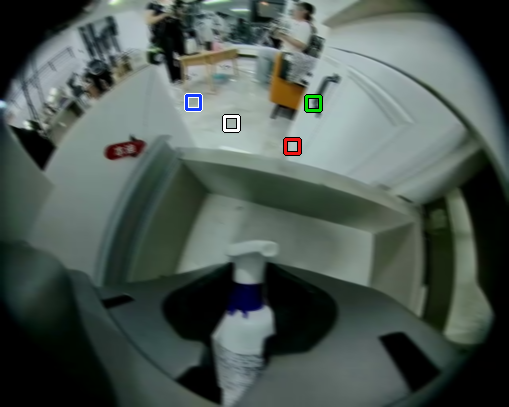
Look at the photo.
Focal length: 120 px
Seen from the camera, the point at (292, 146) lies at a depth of 53.5 centimetres.
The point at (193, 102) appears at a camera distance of 100.9 centimetres.
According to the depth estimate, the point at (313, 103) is 31.4 centimetres from the camera.
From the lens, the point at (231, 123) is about 89.3 centimetres away.
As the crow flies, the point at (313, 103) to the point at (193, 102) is 136.1 centimetres.
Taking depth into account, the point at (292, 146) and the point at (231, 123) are 65.7 centimetres apart.
